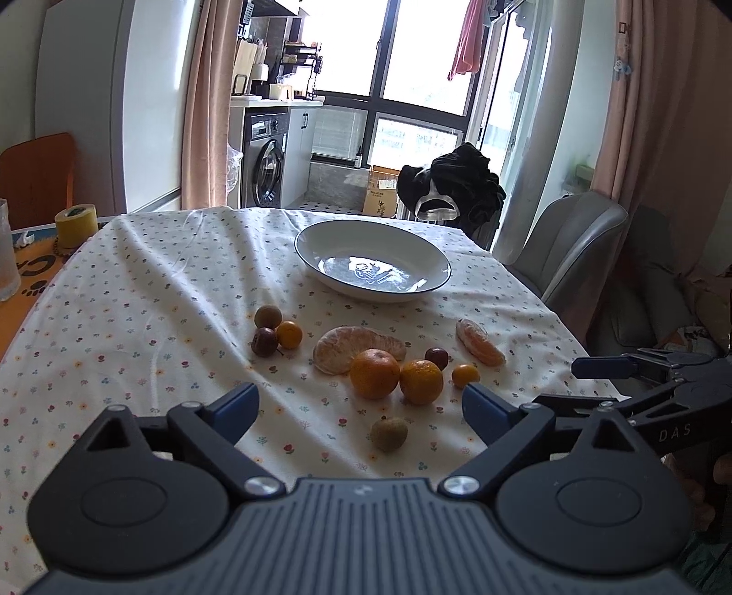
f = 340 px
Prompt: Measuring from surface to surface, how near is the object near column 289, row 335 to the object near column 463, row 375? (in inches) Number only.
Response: 5.7

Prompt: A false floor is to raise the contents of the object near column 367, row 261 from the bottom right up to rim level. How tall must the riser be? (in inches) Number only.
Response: 1.3

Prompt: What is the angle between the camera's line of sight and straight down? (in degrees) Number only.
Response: 58

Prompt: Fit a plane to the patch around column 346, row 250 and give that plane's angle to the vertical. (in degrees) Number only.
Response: 69

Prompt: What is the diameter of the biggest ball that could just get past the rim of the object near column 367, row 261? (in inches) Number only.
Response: 7.7

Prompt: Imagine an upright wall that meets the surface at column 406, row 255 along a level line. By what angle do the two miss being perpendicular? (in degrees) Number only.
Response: 33

